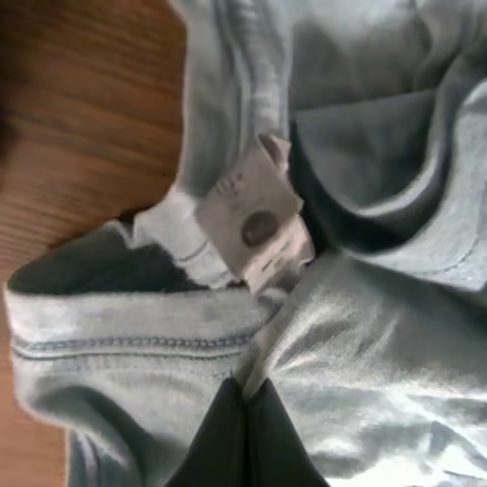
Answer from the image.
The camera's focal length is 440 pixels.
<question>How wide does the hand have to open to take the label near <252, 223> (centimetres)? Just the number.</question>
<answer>2.3</answer>
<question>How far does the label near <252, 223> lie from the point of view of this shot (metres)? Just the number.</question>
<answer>0.106</answer>
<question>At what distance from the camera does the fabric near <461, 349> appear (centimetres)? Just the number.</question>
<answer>12.1</answer>
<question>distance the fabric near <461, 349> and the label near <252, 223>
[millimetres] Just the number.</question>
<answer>69</answer>
